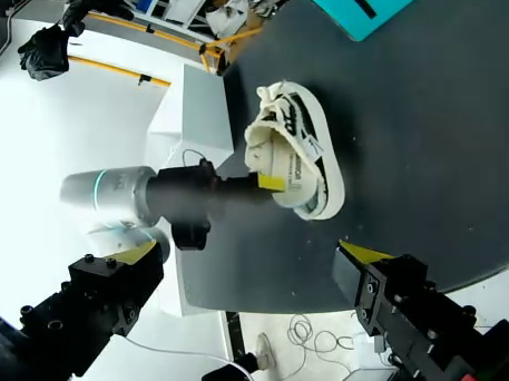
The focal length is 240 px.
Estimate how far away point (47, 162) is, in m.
1.208
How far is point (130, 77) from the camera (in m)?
1.778
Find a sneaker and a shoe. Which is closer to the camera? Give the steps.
Sneaker: at (291, 130), depth ≈ 31.8 cm
Shoe: at (264, 353), depth ≈ 128.7 cm
Depths: 31.8 < 128.7
Answer: sneaker
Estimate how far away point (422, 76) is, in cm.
23.9
